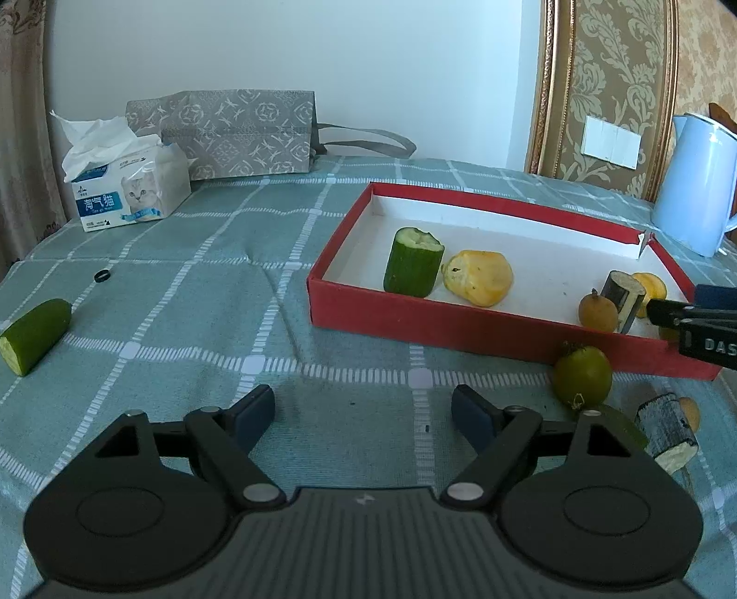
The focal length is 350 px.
Measured from the camera, the closer of the point at (298, 186) and the point at (66, 323) is the point at (66, 323).
The point at (333, 304) appears at a camera distance of 193 mm.
Depth comparison of the point at (371, 267) and the point at (348, 324): the farther is the point at (371, 267).
The distance from the camera to the point at (581, 335) is 167 mm.
Relative to the camera, the point at (611, 64) sits at a depth of 482 mm.
